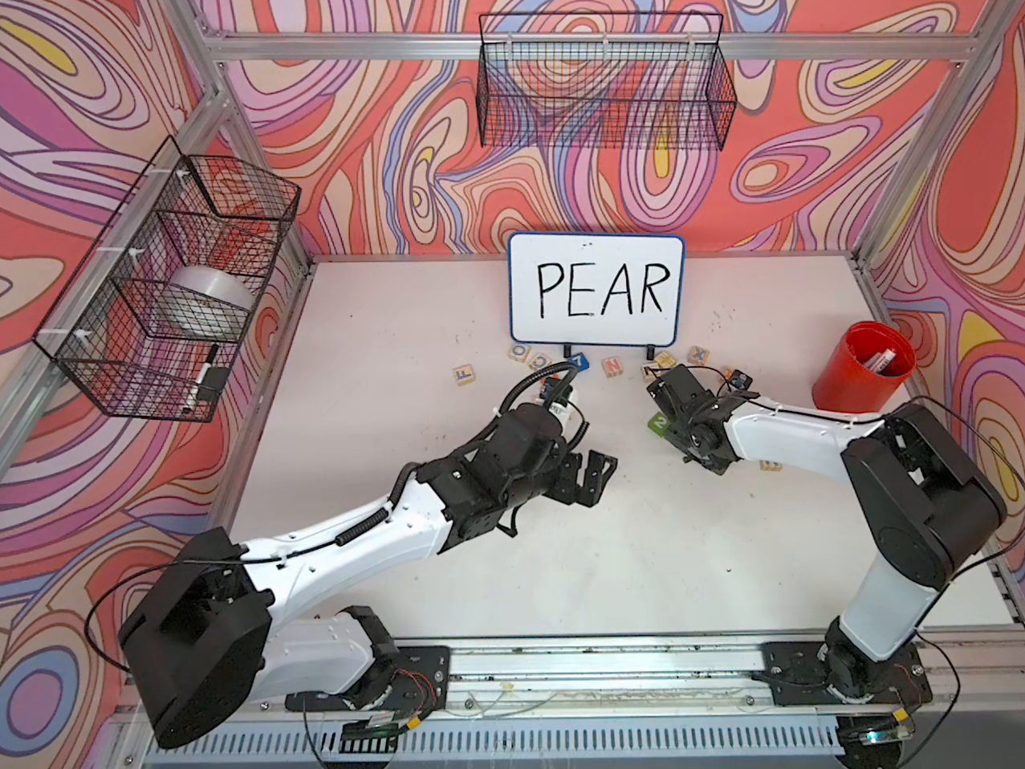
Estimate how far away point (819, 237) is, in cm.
124.8
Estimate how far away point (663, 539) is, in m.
0.87
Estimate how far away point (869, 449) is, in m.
0.50
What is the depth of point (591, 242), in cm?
99.0
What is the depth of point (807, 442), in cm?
57.4
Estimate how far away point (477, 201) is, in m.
1.17
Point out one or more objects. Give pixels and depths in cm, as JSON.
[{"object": "whiteboard with PEAR text", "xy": [583, 289], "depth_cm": 102.4}]
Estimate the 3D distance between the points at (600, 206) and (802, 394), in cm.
51.5
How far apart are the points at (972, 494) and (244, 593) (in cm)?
59.4
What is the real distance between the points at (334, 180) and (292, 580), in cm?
84.4
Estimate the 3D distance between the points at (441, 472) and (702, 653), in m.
0.46
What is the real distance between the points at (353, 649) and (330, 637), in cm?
3.8
